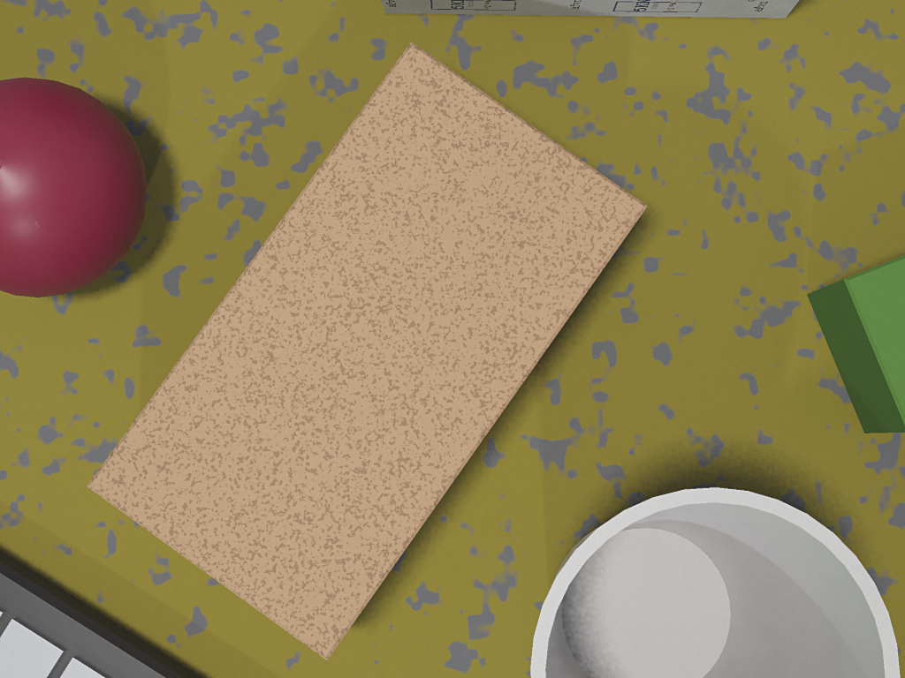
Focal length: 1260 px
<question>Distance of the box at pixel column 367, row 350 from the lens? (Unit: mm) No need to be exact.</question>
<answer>The depth is 301 mm.</answer>
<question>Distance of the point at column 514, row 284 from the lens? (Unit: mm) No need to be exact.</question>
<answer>The depth is 302 mm.</answer>
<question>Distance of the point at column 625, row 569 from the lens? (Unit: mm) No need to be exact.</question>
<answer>The depth is 344 mm.</answer>
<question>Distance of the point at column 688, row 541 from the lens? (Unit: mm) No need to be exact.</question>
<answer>The depth is 345 mm.</answer>
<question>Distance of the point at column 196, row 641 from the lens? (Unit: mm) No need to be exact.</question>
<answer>The depth is 347 mm.</answer>
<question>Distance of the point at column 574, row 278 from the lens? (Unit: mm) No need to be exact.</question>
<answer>The depth is 302 mm.</answer>
